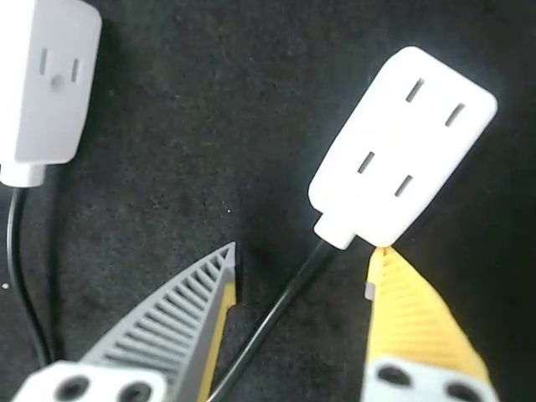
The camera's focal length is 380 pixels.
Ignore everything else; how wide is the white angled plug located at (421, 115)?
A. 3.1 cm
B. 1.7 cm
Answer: A
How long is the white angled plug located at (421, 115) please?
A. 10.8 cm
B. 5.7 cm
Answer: B
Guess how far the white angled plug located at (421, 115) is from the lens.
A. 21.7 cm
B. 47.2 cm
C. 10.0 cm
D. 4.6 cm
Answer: C
